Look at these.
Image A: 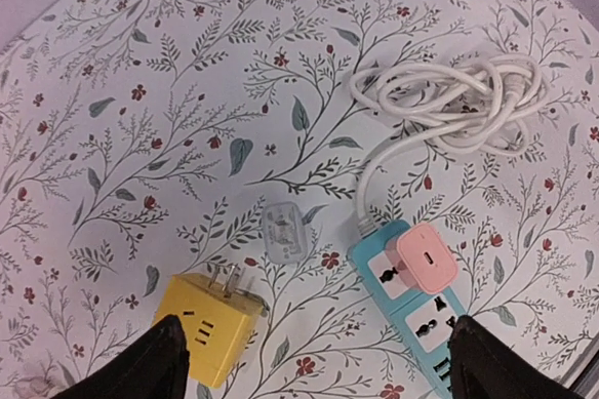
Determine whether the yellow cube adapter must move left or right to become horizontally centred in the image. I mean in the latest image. right
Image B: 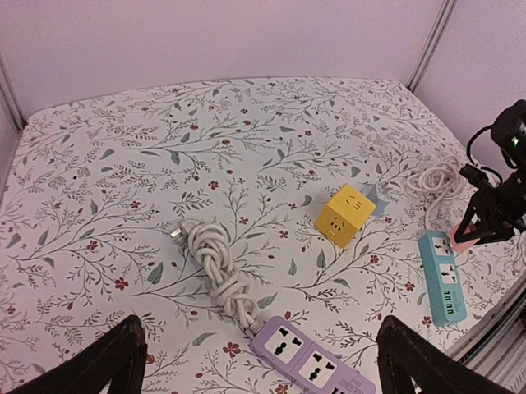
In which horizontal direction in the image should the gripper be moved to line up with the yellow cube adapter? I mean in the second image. right
